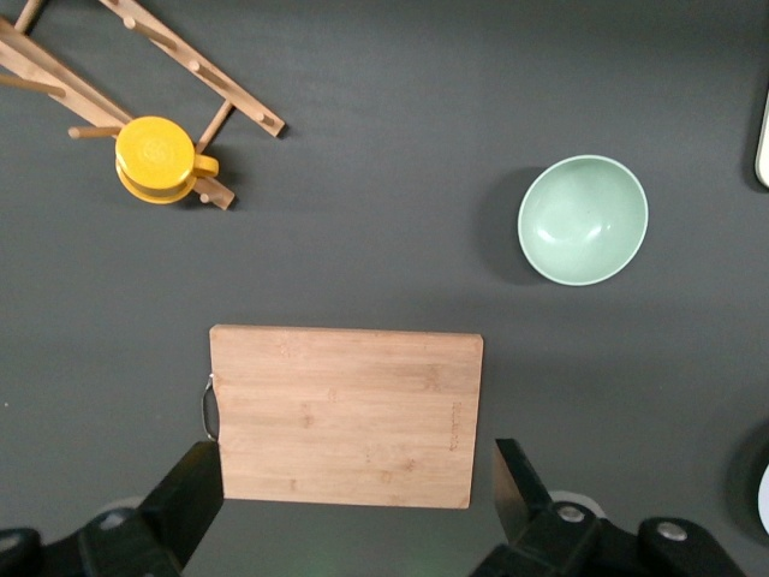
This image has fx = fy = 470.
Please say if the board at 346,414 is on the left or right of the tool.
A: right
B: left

B

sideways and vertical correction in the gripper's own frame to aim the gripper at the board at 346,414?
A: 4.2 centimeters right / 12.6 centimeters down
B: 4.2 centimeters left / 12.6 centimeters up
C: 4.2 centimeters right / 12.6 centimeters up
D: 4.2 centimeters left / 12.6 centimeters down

D

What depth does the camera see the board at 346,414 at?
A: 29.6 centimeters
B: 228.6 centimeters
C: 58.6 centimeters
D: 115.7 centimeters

C

